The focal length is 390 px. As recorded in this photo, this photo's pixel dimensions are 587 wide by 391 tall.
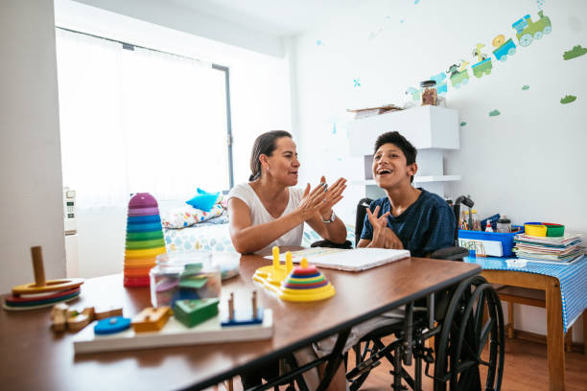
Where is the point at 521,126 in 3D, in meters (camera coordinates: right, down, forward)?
(1.44, -0.44, 2.45)

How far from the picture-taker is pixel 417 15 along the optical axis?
9.70 ft

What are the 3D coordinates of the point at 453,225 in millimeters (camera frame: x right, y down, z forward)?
(668, 126, 1627)

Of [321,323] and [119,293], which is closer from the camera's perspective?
[321,323]

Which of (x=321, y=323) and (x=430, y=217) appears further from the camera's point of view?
(x=430, y=217)

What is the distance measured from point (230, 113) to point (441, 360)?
4.06m

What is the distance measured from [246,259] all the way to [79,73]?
9.77 feet

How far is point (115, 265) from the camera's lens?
3.62 m

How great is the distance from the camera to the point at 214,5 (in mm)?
3367

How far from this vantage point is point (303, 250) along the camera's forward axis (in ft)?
4.62

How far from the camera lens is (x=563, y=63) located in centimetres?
227

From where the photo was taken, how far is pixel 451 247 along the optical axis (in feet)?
4.49

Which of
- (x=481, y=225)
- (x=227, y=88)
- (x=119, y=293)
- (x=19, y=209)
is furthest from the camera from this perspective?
(x=227, y=88)

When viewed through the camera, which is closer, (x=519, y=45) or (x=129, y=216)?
(x=129, y=216)

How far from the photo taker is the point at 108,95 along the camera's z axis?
11.8 ft

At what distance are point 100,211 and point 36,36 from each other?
1737 millimetres

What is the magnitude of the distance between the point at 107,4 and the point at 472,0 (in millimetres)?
2614

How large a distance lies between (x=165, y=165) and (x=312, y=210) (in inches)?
112

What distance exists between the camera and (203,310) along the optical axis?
0.66 metres

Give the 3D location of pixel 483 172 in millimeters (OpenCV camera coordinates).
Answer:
(1291, -159, 2635)

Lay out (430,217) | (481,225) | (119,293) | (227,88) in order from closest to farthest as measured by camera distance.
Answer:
1. (119,293)
2. (430,217)
3. (481,225)
4. (227,88)

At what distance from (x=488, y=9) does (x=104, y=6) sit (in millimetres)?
2709

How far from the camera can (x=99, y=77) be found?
3.56m
